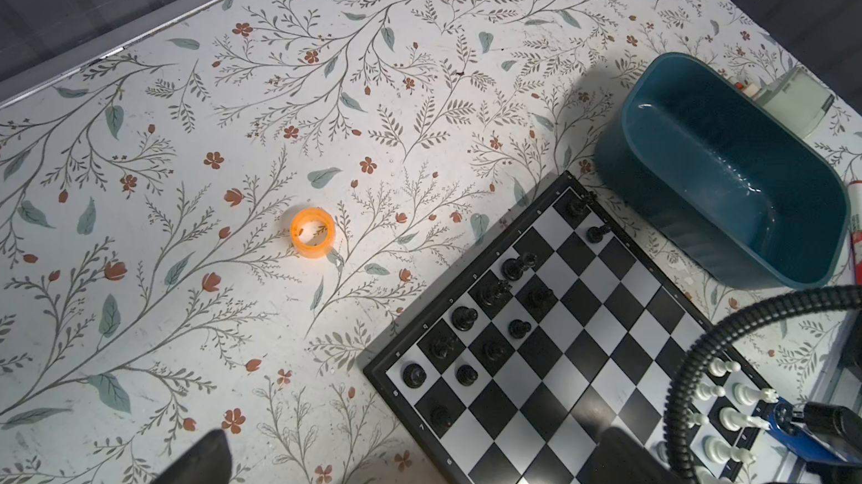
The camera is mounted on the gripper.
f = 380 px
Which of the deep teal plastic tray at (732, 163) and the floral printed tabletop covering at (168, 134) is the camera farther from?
The deep teal plastic tray.
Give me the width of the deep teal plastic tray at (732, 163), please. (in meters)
Around 0.172m.
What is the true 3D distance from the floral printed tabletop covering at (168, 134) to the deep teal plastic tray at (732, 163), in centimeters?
Around 61.9cm.
